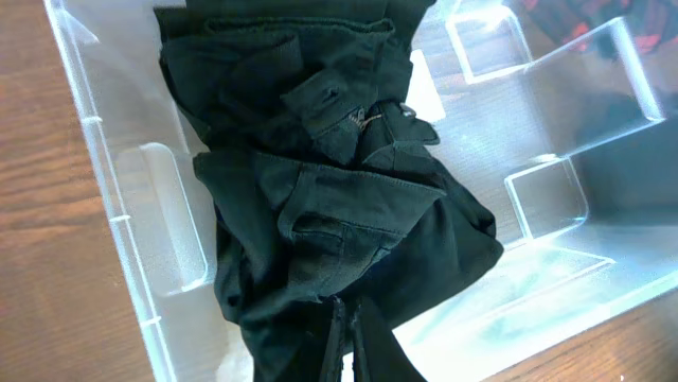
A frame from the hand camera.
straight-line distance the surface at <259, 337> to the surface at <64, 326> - 6.9 inches.
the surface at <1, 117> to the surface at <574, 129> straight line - 19.8 inches.
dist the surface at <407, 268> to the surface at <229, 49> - 7.6 inches.
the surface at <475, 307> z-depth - 12.3 inches.
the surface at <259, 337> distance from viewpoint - 8.3 inches.
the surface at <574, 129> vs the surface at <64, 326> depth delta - 2.3 inches.
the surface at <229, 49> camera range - 9.0 inches.
